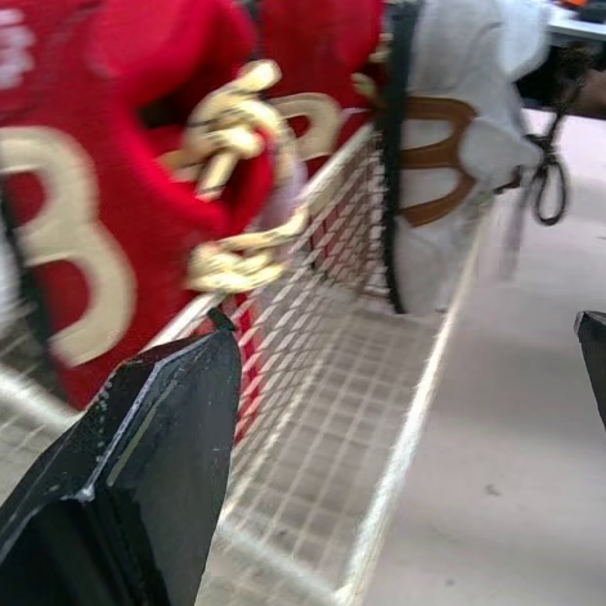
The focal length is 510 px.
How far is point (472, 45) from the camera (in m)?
0.209
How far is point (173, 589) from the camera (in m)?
0.065
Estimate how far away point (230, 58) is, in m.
0.130
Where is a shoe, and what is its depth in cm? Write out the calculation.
Pixel: (456, 147)
Edge pixels: (384, 152), (538, 161)
Span in pixels = √((538 − 384)² + (161 − 152)²) = 154 px
True span ≈ 7.1 cm
Distance = focal length × true span / span in pixels = 510 × 7.1 / 154 = 23.5 cm
